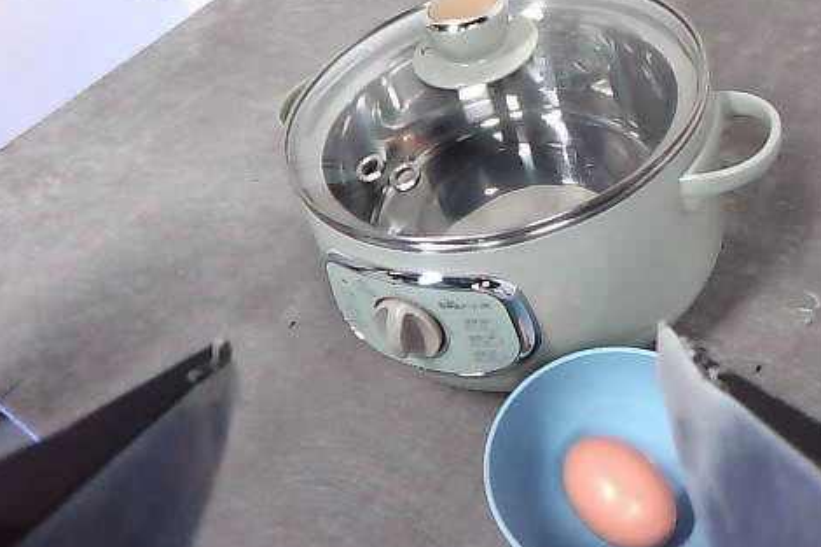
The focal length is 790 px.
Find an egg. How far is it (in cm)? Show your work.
Location: (619, 491)
Endpoints: (567, 459), (673, 529)
Size in the image = sqrt((673 - 567)**2 + (529 - 459)**2) = 127 px
Physical size ~ 5.5 cm
Distance from the camera = focal length * physical size / size in the image = 790 * 5.5 / 127 = 34.2 cm
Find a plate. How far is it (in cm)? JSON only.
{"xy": [510, 439], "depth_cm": 38.4}
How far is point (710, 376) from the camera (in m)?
0.12
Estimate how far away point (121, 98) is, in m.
0.84
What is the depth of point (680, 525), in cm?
36.4
